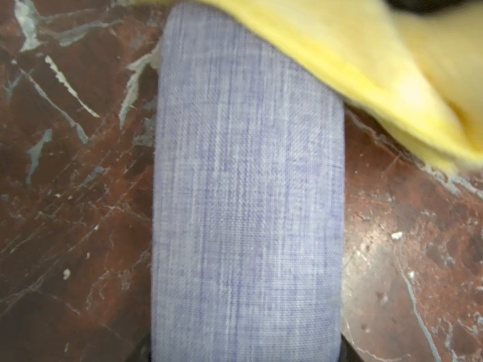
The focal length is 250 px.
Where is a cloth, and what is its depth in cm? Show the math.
Pixel: (249, 163)
Opposite edges: (153, 214), (343, 218)
Span in pixels = √((343 - 153)² + (218 - 214)²) = 190 px
Actual span ≈ 5.7 cm
Distance = focal length × actual span / span in pixels = 250 × 5.7 / 190 = 7.5 cm
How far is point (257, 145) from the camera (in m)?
0.07
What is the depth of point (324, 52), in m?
0.07
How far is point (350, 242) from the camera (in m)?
0.11
